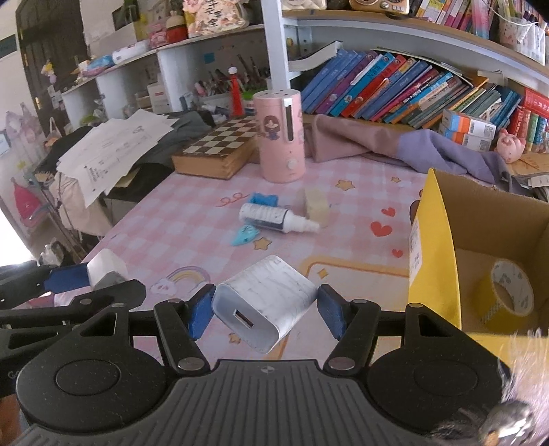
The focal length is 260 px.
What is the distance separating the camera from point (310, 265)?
1.067 feet

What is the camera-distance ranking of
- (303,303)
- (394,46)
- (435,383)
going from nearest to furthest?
(435,383) < (303,303) < (394,46)

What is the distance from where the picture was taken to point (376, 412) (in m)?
0.039

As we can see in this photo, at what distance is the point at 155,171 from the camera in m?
0.557

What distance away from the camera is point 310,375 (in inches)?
2.07

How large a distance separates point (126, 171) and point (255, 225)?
36.1 centimetres

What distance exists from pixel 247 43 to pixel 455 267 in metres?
0.930

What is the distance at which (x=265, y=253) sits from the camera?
34.9 cm

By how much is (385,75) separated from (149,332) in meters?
0.681

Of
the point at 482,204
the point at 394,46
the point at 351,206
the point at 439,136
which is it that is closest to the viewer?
the point at 482,204

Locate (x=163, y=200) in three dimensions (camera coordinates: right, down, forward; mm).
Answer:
(-205, -56, 482)

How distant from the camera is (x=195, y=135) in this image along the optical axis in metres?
0.596

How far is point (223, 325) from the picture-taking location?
27.3 centimetres

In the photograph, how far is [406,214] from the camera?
37.5 cm

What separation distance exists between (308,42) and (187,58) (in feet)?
1.427

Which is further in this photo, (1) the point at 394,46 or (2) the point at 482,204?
(1) the point at 394,46

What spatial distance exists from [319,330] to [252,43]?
0.904 meters

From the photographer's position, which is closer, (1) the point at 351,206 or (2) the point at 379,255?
(2) the point at 379,255

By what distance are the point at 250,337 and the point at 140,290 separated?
0.279ft

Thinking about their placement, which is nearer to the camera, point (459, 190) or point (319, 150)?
point (459, 190)

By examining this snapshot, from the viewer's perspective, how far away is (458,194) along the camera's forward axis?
0.257m

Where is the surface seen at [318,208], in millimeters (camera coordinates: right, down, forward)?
(74, -27, 351)

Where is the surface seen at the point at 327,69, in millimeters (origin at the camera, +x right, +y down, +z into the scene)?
(159, -407, 553)
